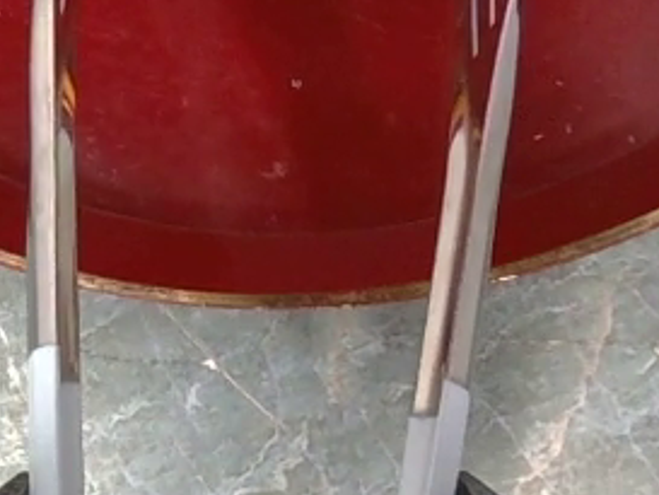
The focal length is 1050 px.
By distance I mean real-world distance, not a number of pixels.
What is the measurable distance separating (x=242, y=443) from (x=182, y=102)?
0.07 m

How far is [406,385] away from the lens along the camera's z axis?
208 mm

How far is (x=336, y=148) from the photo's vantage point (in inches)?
7.91

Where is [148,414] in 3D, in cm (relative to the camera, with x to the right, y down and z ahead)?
(-3.8, 3.5, 21.2)

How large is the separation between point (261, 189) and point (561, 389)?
0.230 ft

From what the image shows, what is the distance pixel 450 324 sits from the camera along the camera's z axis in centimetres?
13.8

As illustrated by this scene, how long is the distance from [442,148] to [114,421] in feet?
0.28

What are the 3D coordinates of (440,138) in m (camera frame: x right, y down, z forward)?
(0.020, -0.020, 0.199)

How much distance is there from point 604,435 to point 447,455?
0.08 m

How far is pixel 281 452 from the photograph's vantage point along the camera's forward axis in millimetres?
211

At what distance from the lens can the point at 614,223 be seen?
17.6cm

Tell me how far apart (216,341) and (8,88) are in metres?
0.06

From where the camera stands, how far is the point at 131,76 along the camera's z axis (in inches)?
7.96

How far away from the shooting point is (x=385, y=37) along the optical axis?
0.20 m

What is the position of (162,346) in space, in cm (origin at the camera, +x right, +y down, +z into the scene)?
(-3.4, 2.0, 21.1)

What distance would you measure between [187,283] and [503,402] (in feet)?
0.23

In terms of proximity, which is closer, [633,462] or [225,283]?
[225,283]

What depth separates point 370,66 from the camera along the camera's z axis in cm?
19.9

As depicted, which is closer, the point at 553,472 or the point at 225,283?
the point at 225,283

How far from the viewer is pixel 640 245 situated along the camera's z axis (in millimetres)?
203
